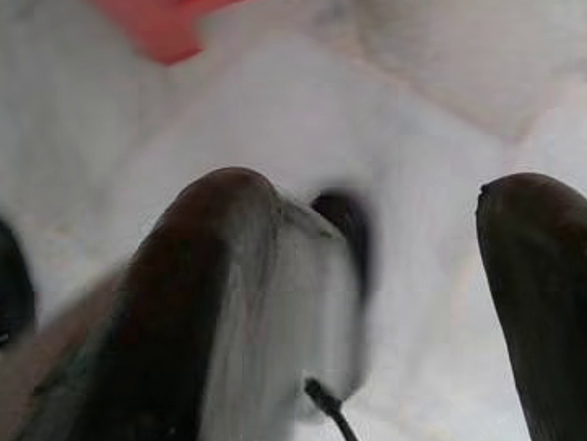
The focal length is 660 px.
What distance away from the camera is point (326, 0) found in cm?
61.8

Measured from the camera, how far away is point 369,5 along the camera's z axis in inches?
24.17

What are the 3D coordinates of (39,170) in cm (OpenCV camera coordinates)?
(-25.1, -5.2, 67.5)

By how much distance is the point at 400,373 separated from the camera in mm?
666

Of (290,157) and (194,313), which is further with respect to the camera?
(290,157)

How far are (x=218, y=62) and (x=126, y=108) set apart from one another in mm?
102

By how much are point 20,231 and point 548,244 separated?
0.68 m

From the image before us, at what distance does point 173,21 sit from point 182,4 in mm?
25

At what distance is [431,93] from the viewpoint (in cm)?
62.3

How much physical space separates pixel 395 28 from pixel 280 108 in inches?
5.34

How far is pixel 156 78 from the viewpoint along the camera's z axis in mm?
648

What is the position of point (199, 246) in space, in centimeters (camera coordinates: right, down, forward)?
(-1.0, 0.3, 7.4)

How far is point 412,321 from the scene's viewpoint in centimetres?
65.8

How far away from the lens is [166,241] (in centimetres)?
7.5

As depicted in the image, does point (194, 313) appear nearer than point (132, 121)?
Yes

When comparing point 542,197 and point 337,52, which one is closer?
point 542,197

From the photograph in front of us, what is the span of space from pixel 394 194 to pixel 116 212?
277mm

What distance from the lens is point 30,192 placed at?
0.68m

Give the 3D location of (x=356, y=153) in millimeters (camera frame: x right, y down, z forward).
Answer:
(62, -65, 640)

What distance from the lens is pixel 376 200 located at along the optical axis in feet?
2.12

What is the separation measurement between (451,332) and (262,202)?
1.949ft
